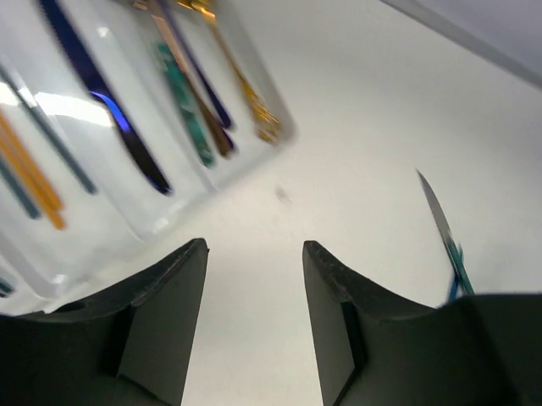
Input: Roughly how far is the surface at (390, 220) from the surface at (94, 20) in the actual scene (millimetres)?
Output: About 383 millimetres
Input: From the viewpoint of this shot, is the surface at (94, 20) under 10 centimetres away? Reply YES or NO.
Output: NO
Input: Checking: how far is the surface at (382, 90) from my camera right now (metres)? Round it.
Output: About 0.41 metres
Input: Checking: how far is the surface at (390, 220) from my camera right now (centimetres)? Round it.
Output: About 43 centimetres
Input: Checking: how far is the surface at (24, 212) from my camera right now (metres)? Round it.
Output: About 0.26 metres
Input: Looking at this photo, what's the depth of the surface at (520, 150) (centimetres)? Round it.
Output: About 54 centimetres
